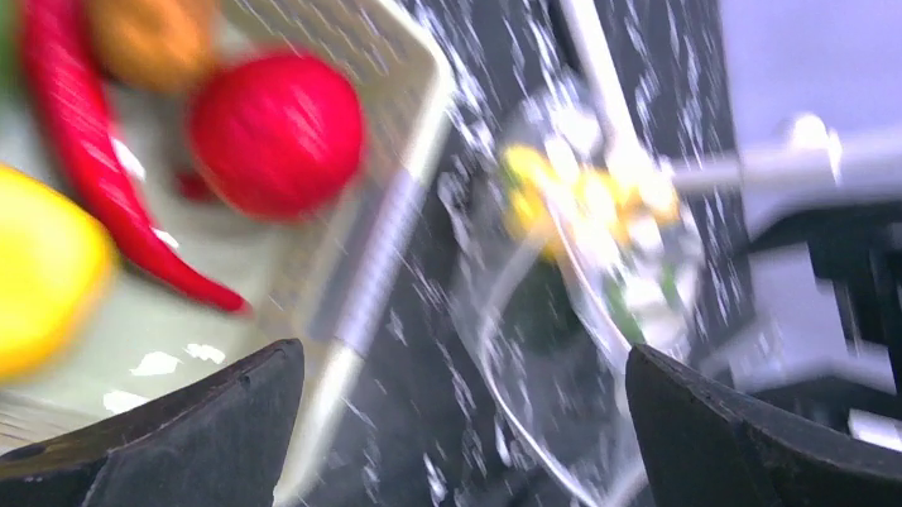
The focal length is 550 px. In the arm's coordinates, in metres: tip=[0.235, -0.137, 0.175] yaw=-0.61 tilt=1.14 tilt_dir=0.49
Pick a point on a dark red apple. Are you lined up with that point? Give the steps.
Dark red apple: pixel (273, 116)
Spot straight below the gripper: (231, 335)
Error right in the picture ≈ -0.016 m (measured parallel to the ground, though from here the point appears right of the landing spot)
Error up in the picture ≈ 0.084 m
Picture right, in the arm's axes = (cos(yaw), sin(yaw)) = (cos(-0.61), sin(-0.61)) = (0.820, -0.573)
Picture up, in the arm's axes = (-sin(yaw), cos(yaw)) = (0.573, 0.820)
Move = error right · picture right + error up · picture up = -0.016 · (0.820, -0.573) + 0.084 · (0.573, 0.820) = (0.035, 0.078) m
Target = tip + move = (0.235, -0.137) + (0.035, 0.078) = (0.270, -0.059) m
Distance to move = √(0.035² + 0.078²) = 0.085 m
Lined up (within 0.02 m)? 0.085 ≥ 0.02, so no
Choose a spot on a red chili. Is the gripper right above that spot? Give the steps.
Red chili: pixel (53, 44)
Spot straight below the gripper: (231, 335)
Error right in the picture ≈ -0.079 m
Error up in the picture ≈ 0.105 m
Picture right, in the arm's axes = (cos(yaw), sin(yaw)) = (cos(-0.61), sin(-0.61)) = (0.820, -0.573)
Picture up, in the arm's axes = (-sin(yaw), cos(yaw)) = (0.573, 0.820)
Move = error right · picture right + error up · picture up = -0.079 · (0.820, -0.573) + 0.105 · (0.573, 0.820) = (-0.005, 0.131) m
Target = tip + move = (0.235, -0.137) + (-0.005, 0.131) = (0.230, -0.006) m
Distance to move = √((-0.005)² + 0.131²) = 0.131 m
Lined up (within 0.02 m)? 0.131 ≥ 0.02, so no
